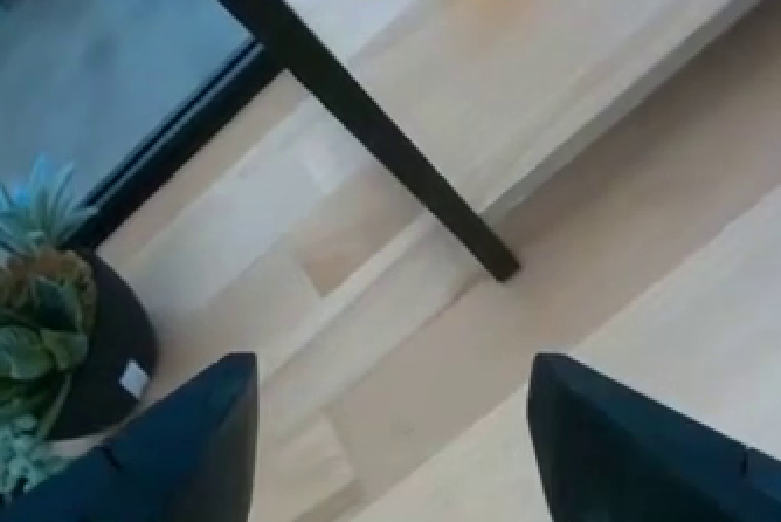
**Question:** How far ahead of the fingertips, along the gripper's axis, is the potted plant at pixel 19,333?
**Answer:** Approximately 20.1 centimetres.

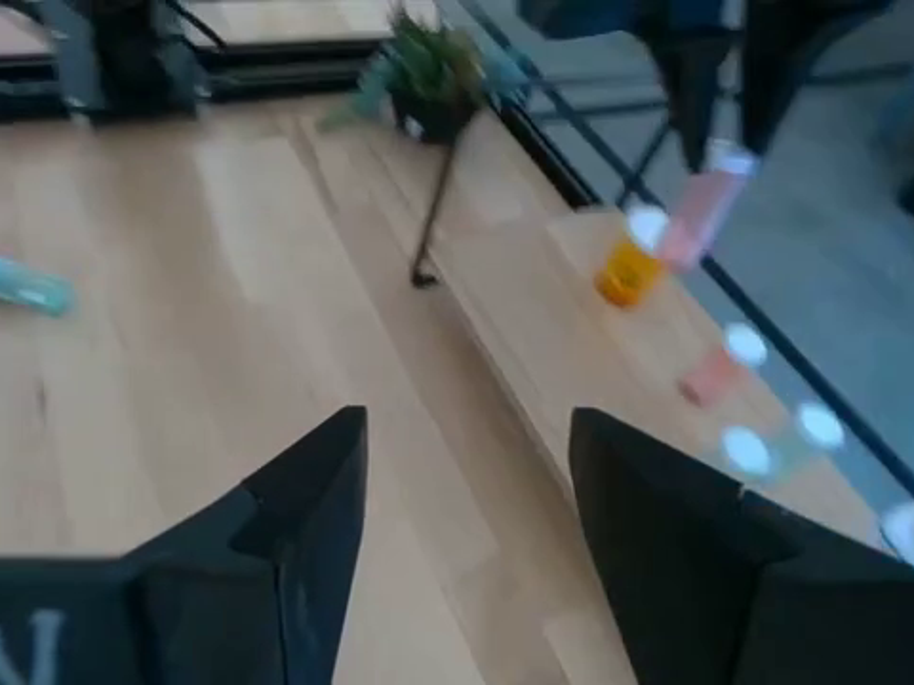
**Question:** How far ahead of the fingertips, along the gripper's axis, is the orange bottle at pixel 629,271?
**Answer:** Approximately 35.1 centimetres.

